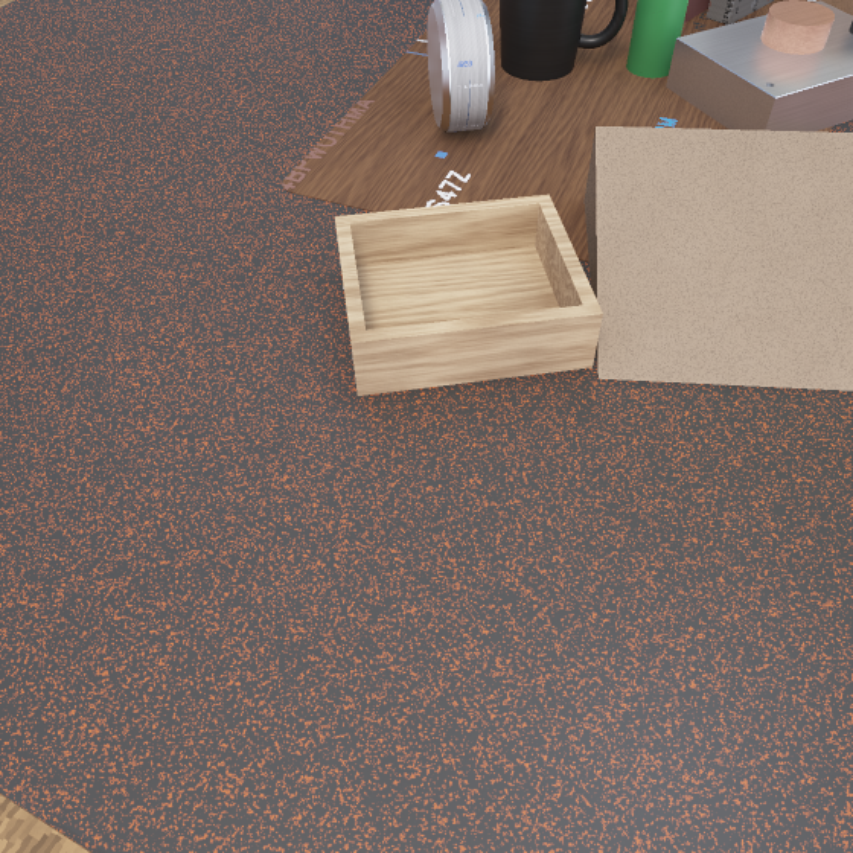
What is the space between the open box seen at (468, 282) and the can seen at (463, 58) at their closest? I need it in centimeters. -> 11.5
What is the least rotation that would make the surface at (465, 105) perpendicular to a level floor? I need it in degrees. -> 11
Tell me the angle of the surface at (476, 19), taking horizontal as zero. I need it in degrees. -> 24
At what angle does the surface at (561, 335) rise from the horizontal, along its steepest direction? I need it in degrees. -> 90
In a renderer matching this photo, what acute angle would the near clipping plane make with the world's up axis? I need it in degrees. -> 49
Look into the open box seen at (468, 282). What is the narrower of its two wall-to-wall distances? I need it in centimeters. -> 9.0
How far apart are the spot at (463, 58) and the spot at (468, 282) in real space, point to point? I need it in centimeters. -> 16.8
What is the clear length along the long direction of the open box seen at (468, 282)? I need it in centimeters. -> 10.9
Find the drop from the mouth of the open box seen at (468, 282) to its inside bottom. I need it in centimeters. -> 2.9
